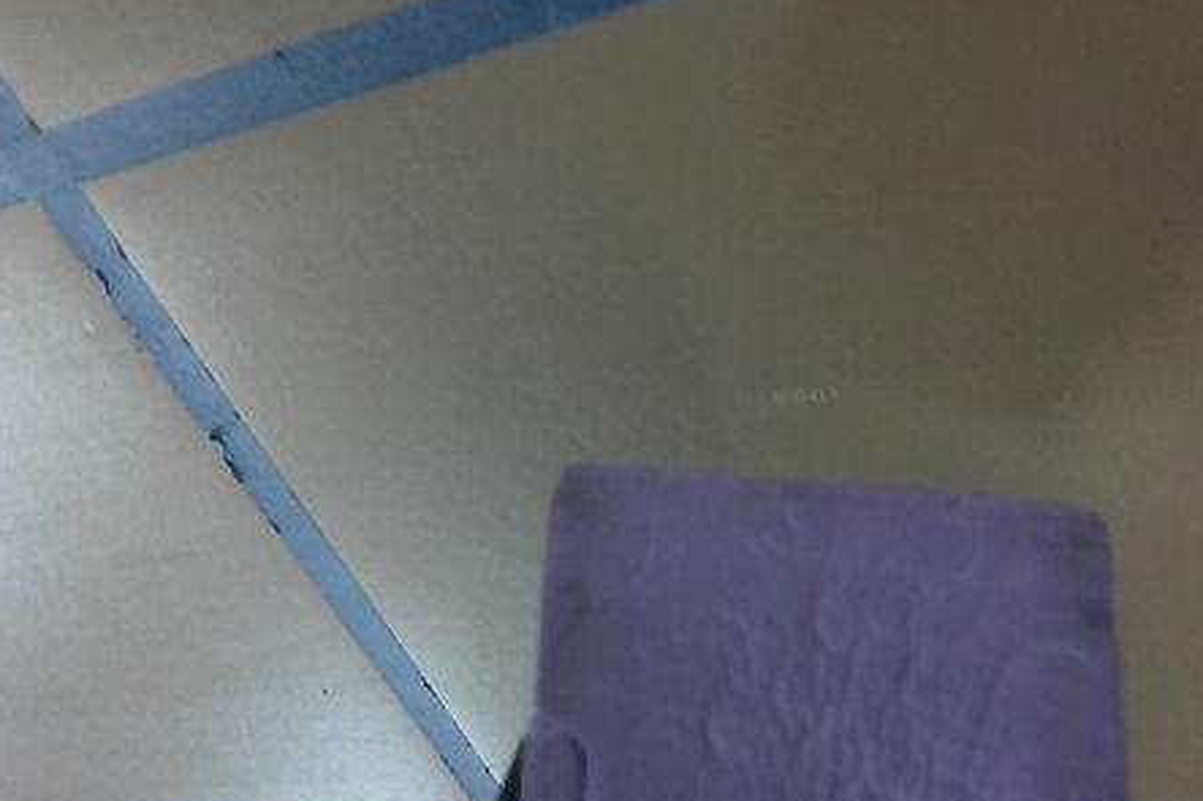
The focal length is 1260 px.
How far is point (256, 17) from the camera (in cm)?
17.4
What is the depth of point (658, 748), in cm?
12.3
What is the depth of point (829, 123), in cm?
16.6
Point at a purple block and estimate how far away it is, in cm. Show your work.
Location: (826, 742)
Opposite edges: (536, 720), (1120, 720)
Apparent size = 1120 - 536 = 584 px
Actual size ≈ 5.7 cm
Depth = focal length × actual size / apparent size = 1260 × 5.7 / 584 = 12.3 cm
